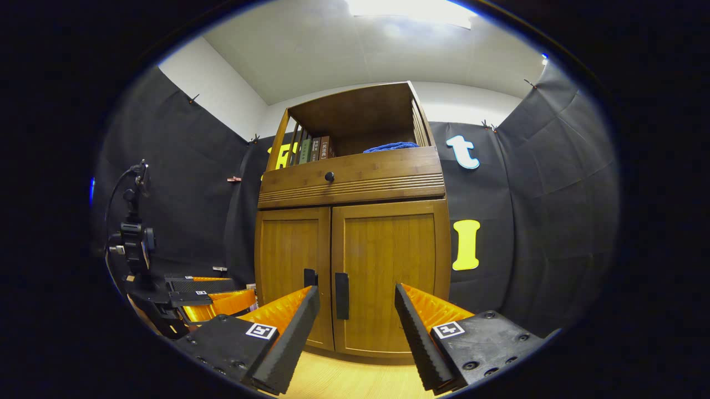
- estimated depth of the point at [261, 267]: 45.9 cm
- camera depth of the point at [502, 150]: 83.4 cm
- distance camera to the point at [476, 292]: 69.4 cm
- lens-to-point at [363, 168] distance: 44.7 cm
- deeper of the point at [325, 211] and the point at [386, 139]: the point at [386, 139]
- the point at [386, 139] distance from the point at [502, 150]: 81.5 cm
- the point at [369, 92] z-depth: 60.8 cm
